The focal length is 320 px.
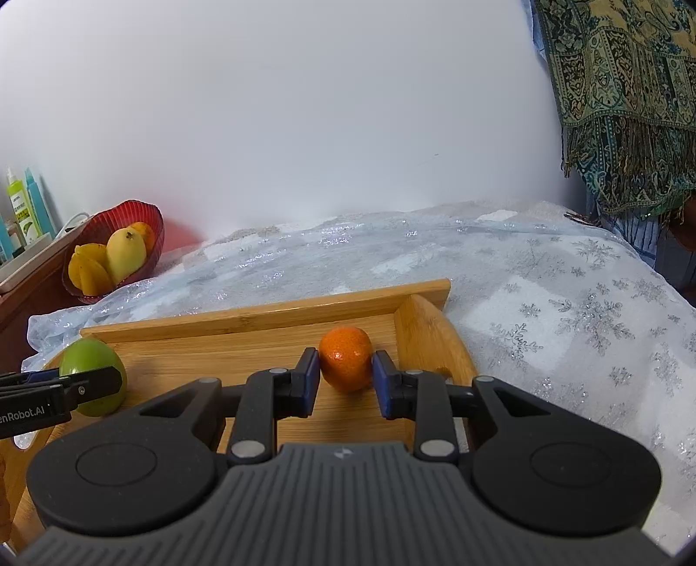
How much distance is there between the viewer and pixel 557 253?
285mm

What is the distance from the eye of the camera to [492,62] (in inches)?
15.82

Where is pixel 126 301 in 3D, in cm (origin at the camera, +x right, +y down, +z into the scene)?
(-29.0, 3.1, 36.0)

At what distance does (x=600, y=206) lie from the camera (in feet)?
1.100

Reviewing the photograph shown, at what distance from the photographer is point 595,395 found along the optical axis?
0.142 meters

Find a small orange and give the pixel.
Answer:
(347,364)

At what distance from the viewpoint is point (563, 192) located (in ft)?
1.634

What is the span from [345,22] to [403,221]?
1.096 ft

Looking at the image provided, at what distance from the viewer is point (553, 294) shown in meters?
0.229

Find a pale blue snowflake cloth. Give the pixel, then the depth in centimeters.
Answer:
[566,305], 21.4 centimeters

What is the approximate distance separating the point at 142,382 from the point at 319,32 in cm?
52.3

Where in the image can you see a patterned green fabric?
[622, 87]

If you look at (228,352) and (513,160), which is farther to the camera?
(513,160)

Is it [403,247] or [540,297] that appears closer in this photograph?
[540,297]

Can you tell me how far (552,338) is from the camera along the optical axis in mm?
190

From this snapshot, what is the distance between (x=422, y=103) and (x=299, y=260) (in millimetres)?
322

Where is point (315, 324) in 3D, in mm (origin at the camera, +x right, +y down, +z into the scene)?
(-22, 35, 241)

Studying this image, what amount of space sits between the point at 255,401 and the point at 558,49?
0.601 metres

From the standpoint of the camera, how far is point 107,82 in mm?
428

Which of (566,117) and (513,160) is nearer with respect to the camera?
(566,117)
